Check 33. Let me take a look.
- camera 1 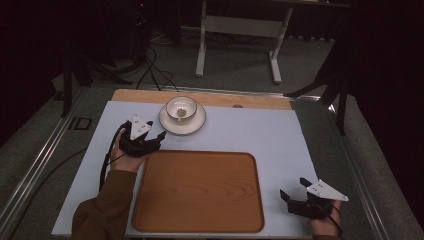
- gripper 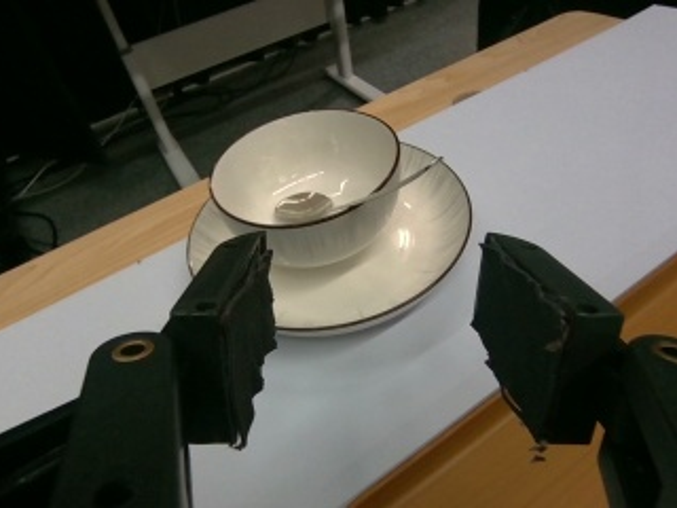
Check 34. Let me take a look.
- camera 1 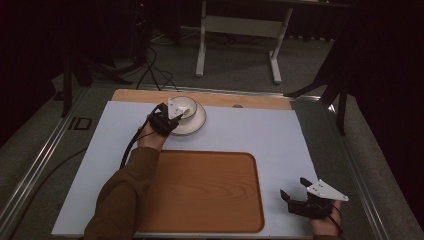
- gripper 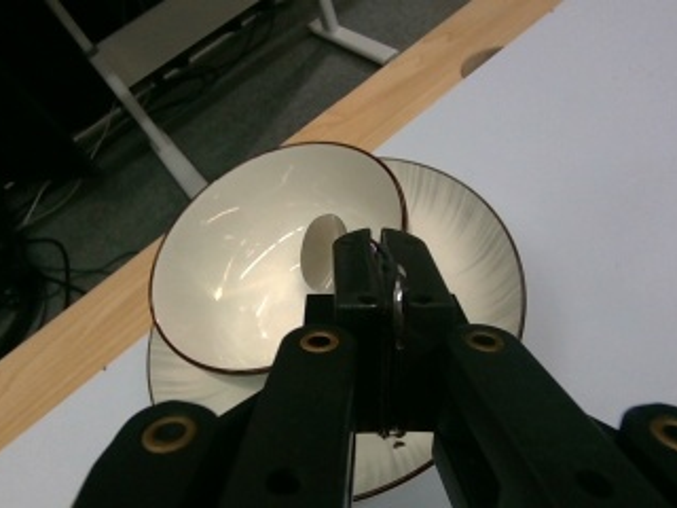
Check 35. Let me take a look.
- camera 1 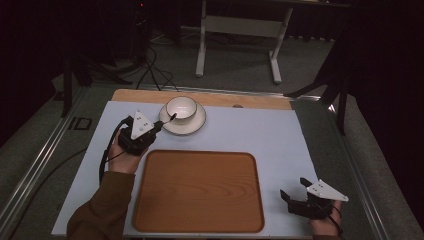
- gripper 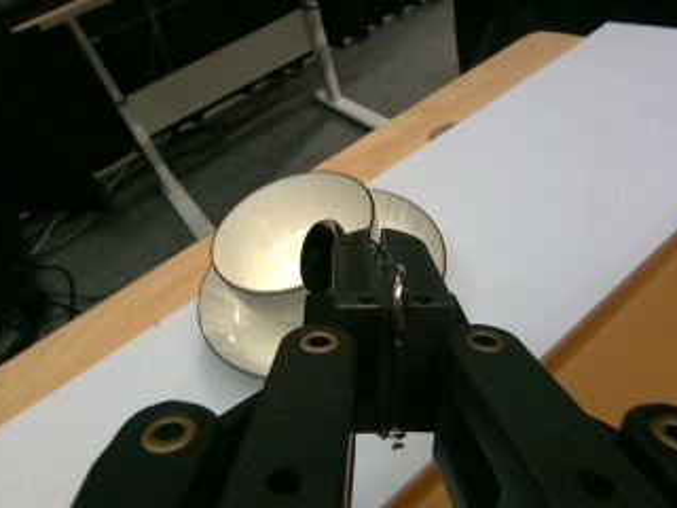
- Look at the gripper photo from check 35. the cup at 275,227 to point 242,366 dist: 0.11 metres.
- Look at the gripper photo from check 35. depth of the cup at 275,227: 0.35 metres.
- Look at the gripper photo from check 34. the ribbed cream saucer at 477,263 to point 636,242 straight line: 0.08 metres.
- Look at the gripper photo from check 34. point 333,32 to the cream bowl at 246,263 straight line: 1.63 metres.
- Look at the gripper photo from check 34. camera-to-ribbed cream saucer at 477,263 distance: 0.22 metres.
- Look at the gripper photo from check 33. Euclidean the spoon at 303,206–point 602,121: 0.26 metres.
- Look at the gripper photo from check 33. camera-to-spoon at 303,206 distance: 0.30 metres.
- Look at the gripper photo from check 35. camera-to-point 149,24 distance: 1.56 metres.
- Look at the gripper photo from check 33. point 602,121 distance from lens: 0.38 metres.
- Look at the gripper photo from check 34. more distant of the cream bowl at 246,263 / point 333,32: Point 333,32.
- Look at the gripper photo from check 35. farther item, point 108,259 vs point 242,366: Point 108,259.
